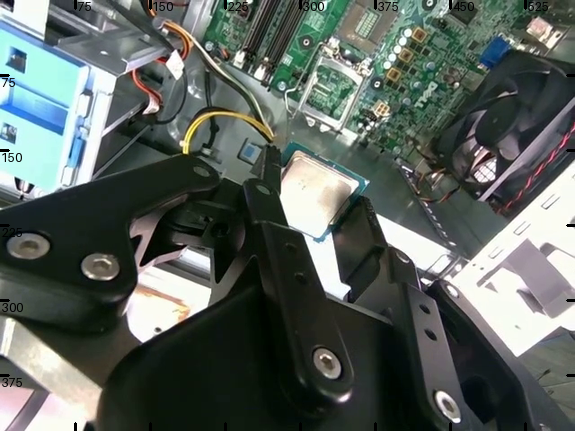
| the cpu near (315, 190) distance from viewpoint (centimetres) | 14.7 |
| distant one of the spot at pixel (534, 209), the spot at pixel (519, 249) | spot at pixel (519, 249) |
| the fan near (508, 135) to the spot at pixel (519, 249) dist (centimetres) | 19.8 |
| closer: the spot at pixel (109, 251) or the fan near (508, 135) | spot at pixel (109, 251) |
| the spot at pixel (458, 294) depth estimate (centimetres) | 11.7 |
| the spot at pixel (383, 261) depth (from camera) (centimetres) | 11.8 |
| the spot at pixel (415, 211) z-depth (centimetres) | 28.2 |
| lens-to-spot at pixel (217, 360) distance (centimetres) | 6.2 |
